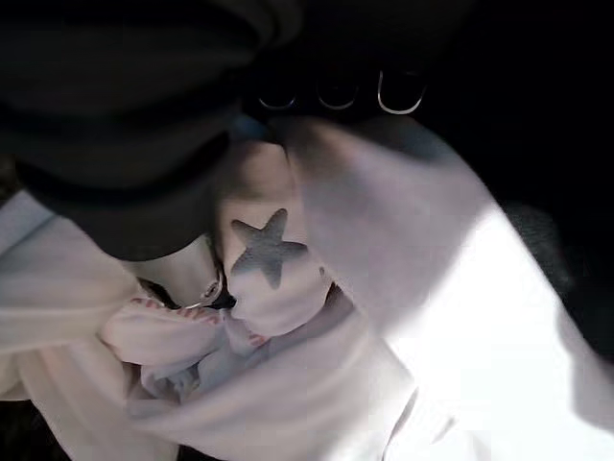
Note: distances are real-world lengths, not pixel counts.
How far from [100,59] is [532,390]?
137mm

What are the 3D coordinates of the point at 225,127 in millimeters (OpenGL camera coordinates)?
(-15, 27, -71)

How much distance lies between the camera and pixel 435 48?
0.337ft

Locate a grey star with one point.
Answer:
[264, 248]

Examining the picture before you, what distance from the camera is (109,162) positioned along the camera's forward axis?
0.212 ft

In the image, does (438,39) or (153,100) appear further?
(438,39)

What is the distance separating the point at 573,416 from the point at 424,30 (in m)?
0.123

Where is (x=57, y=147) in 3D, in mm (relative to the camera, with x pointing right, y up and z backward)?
(-47, 19, -61)

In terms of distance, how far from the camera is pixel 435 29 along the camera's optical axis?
0.324ft

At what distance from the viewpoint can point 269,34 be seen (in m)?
0.063

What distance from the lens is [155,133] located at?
0.064m

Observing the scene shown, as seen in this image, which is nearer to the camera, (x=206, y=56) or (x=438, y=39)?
(x=206, y=56)

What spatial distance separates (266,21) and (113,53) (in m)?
0.033

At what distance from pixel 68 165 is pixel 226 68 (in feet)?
0.129

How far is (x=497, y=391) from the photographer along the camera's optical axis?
0.087 m

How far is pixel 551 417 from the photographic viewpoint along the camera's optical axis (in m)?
0.086

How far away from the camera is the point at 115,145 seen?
0.061m

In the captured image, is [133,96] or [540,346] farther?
[540,346]
